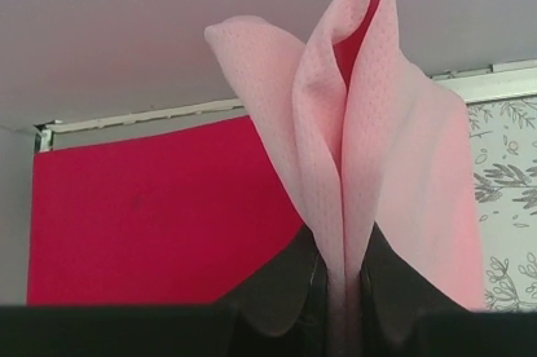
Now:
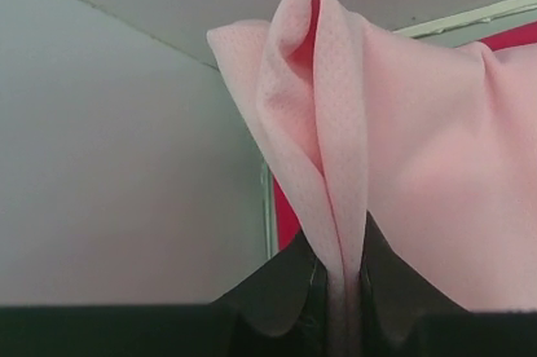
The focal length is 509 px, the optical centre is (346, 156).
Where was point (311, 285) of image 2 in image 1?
on the gripper
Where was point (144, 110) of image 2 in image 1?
out of view
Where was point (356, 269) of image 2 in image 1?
on the gripper
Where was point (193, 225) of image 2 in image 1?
out of view
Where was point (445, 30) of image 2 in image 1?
[172, 116]
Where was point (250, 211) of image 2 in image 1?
[24, 233]
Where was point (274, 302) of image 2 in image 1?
on the gripper
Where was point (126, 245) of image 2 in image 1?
out of view
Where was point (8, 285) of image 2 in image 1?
out of view
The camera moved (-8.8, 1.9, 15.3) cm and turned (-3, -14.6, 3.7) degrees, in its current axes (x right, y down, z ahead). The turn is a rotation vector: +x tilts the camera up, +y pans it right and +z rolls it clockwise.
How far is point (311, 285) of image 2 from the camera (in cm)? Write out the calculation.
Match in image 1: it moves with the camera, so can't triangulate
Estimated depth ≈ 8.8 cm
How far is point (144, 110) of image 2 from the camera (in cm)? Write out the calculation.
Match in image 1: out of view, so can't triangulate
Estimated depth ≈ 25.7 cm
